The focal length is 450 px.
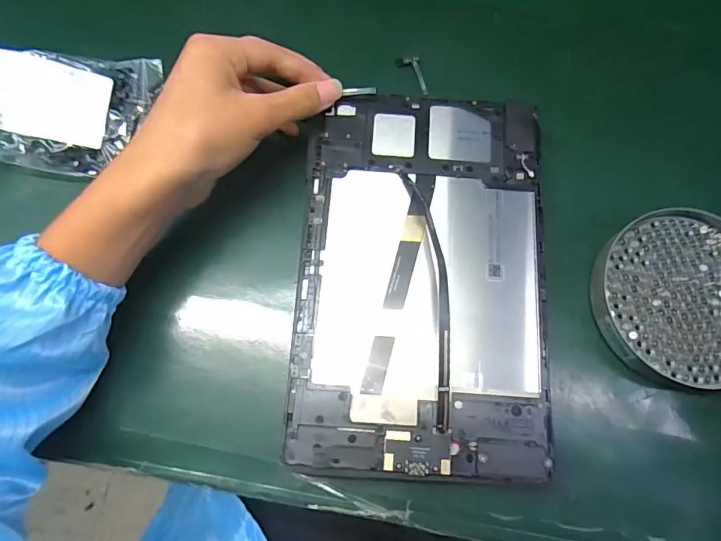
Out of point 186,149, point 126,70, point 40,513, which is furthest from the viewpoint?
point 40,513

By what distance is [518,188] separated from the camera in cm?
29.1

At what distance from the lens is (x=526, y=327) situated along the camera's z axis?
26.9 centimetres

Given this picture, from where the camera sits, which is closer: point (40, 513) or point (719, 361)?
point (719, 361)

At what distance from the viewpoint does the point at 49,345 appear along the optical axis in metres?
0.24

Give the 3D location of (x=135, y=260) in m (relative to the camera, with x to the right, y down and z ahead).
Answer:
(-0.131, -0.006, 0.271)

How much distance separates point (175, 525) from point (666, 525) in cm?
41.4

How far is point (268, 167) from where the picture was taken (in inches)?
12.87

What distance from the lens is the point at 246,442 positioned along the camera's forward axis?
0.28m

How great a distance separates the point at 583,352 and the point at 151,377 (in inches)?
10.93

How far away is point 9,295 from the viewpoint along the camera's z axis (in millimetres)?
230

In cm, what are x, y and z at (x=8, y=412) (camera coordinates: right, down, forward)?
(-17.1, 6.9, 22.9)

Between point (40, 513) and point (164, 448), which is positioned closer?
point (164, 448)

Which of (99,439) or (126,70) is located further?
(126,70)

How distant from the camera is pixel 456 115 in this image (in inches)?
12.14

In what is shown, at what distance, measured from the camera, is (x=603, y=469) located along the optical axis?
0.894 feet

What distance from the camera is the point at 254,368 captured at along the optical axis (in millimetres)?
293

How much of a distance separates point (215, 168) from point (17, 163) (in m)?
0.16

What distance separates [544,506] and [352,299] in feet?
0.55

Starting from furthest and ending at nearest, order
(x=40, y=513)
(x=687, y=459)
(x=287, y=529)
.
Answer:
(x=40, y=513)
(x=287, y=529)
(x=687, y=459)

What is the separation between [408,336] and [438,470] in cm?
7.5

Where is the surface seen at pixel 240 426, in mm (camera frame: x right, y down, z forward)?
(-74, 97, 286)

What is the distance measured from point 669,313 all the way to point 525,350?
0.10m
